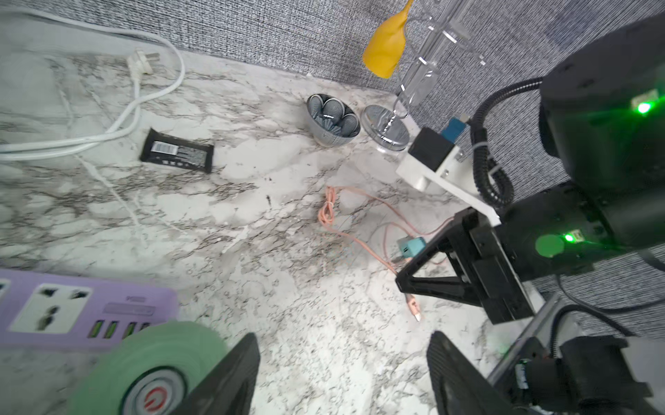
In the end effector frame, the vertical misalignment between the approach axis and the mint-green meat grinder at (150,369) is 1.6 in down.
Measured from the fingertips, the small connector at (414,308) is 11.9 in away.
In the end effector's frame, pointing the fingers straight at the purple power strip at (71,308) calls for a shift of 8.3 in left and 2.3 in down.
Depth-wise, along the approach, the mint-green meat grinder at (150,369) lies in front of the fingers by 0.5 in.
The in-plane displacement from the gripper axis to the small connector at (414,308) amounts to 4.5 in right and 7.9 in down.
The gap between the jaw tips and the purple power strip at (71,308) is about 9.0 in.
